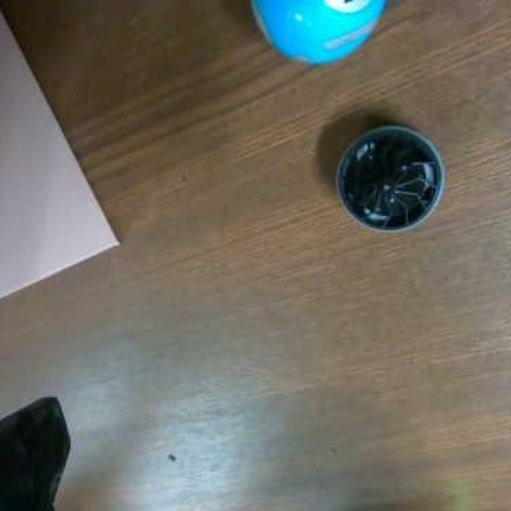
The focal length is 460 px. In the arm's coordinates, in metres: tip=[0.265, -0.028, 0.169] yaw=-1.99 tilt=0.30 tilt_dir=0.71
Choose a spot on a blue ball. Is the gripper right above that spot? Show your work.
Blue ball: at (315, 29)
Going straight down, the gripper lands at: (372, 231)
Offset right in the image ~ -0.026 m
Offset up in the image ~ 0.095 m
Image right, in the arm's axes = (cos(yaw), sin(yaw)) = (cos(-1.99), sin(-1.99)) = (-0.407, -0.913)
Image up, in the arm's axes = (-sin(yaw), cos(yaw)) = (0.913, -0.407)
Move = offset right * image right + offset up * image up = -0.026 * (-0.407, -0.913) + 0.095 * (0.913, -0.407) = (0.097, -0.015) m
New position = tip + move = (0.265, -0.028) + (0.097, -0.015) = (0.362, -0.043) m
Length of the move = sqrt(0.097**2 + (-0.015)**2) = 0.098 m
Lined up (within 0.02 m)? 0.098 >= 0.02, so no
